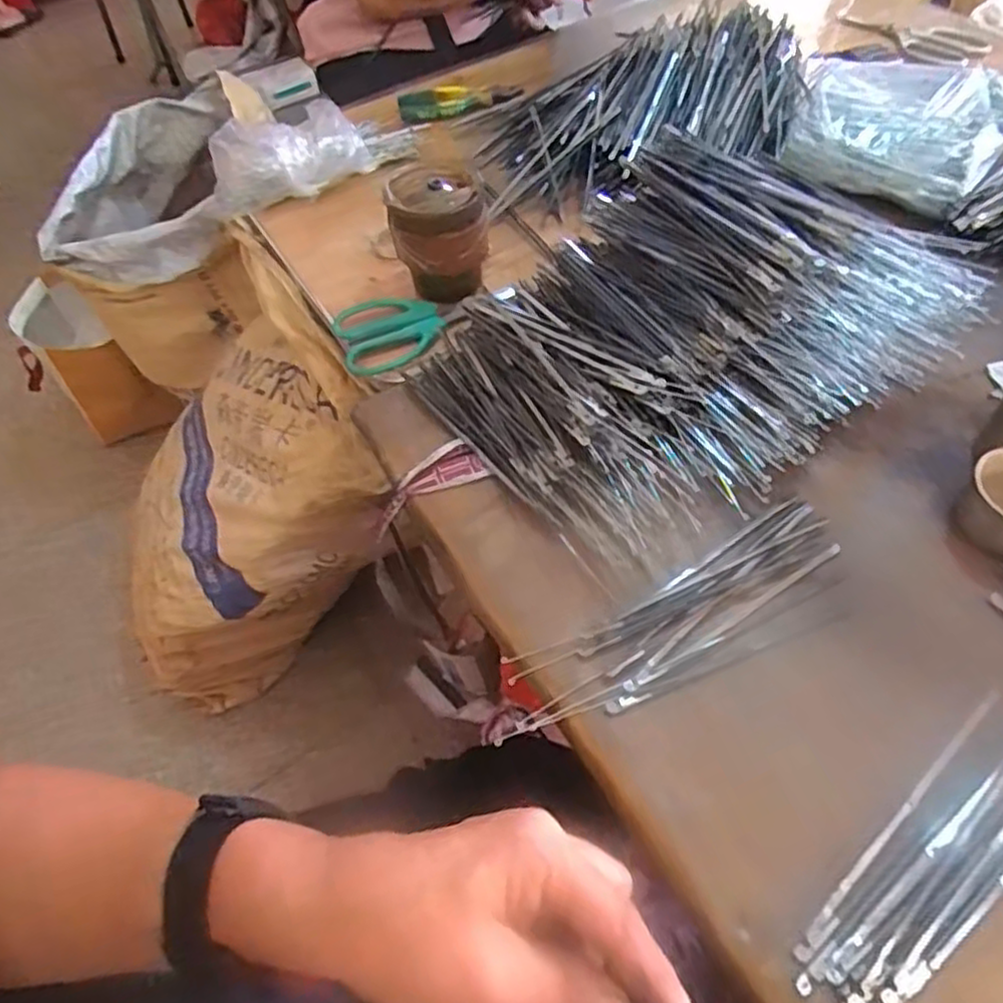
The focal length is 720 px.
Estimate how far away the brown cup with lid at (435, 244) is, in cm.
64.9
